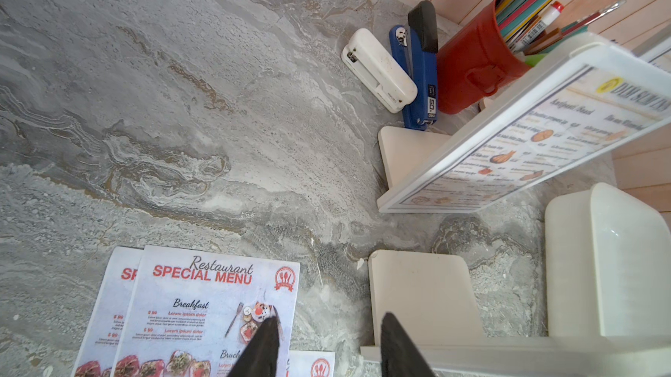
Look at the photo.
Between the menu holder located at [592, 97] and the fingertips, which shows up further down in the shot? In the shot, the fingertips appear further down.
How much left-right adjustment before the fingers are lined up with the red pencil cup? Maybe 6.9 inches right.
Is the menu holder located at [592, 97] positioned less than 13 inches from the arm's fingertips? yes
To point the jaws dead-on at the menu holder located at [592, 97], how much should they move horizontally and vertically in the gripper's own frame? Move the gripper 6.7 inches right and 2.3 inches up.
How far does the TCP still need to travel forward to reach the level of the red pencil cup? Close to 10.4 inches.
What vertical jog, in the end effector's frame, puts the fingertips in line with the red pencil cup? You need 2.6 inches up.
